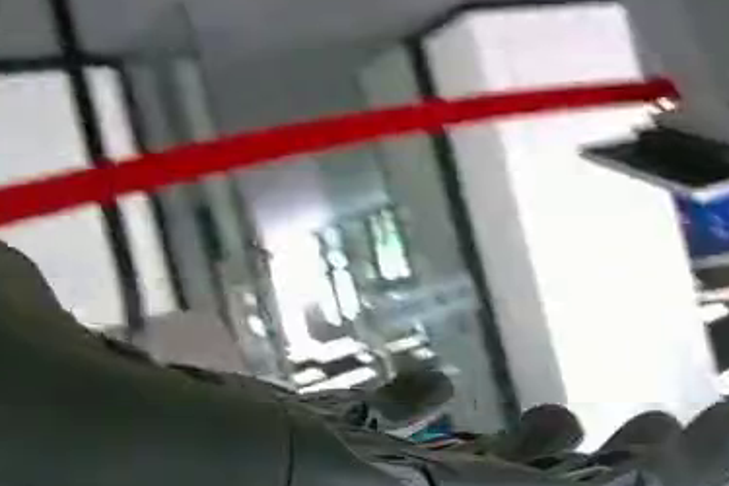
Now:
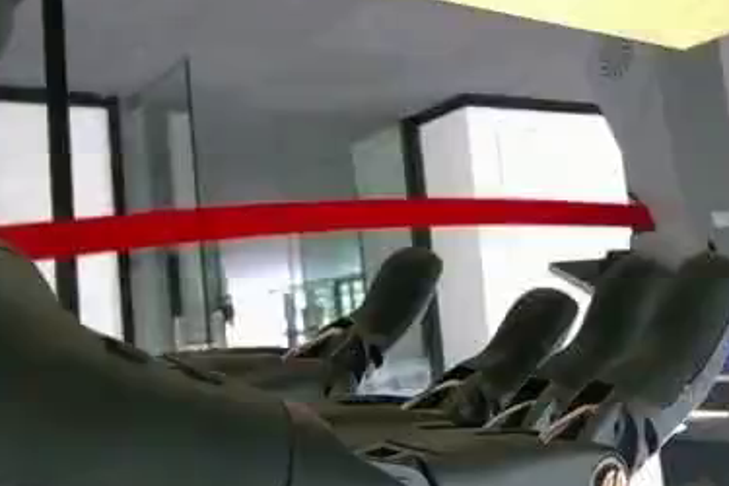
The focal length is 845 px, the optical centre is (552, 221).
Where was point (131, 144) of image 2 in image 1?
[145, 99]
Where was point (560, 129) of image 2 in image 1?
[571, 25]
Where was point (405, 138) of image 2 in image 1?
[413, 58]
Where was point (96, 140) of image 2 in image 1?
[112, 100]
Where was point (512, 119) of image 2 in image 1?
[519, 21]
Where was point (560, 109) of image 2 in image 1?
[569, 4]
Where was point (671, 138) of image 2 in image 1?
[686, 5]
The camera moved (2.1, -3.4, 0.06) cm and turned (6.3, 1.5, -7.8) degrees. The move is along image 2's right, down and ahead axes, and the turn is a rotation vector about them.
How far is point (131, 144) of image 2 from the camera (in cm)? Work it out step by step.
In image 1: (145, 99)
Lens distortion: small
Without the rotation = (145, 99) rotated by (-6.3, -1.5, 7.8) degrees = (137, 136)
Disparity in y = 136 - 144 = -8 px, too small to triangulate
Depth by eye ≈ 317.2 cm
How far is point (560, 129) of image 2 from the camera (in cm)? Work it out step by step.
In image 1: (571, 25)
Lens distortion: small
Without the rotation = (571, 25) rotated by (-6.3, -1.5, 7.8) degrees = (568, 123)
Disparity in x = 568 - 560 = 8 px, too small to triangulate
Depth by eye ≈ 383.3 cm
